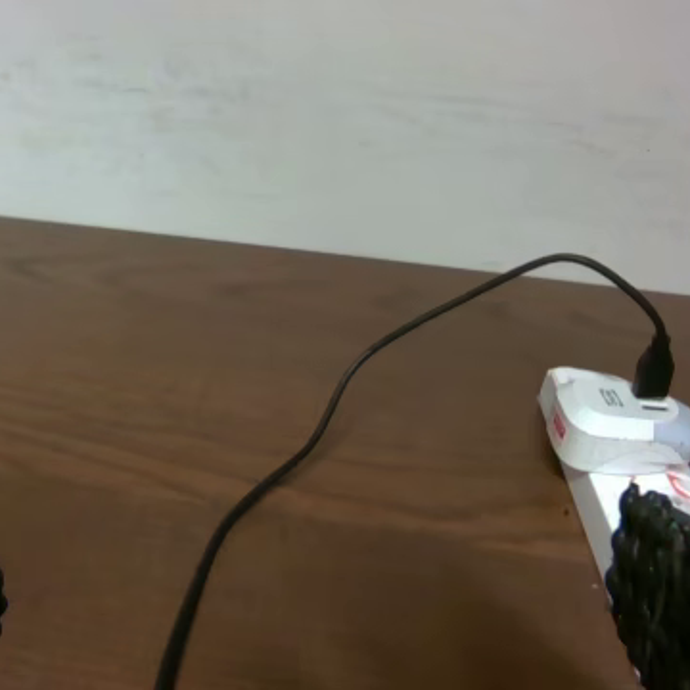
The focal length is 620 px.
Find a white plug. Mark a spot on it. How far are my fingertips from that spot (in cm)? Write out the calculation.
Where the fingertips would meet: at (289, 570), depth ~ 9.5 cm
White plug: at (618, 434), depth ~ 31.1 cm
Ahead = object depth - fingertip depth = 31.1 - 9.5 = 21.6 cm
Right of the fingertips ~ 16.4 cm
Down from the fingertips ~ 1.1 cm
Total distance = sqrt(ahead**2 + right**2 + down**2) = sqrt(21.6**2 + 16.4**2 + 1.1**2) = 27.1 cm
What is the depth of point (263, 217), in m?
0.613
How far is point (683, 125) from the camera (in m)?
0.522
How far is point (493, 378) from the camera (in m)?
0.439
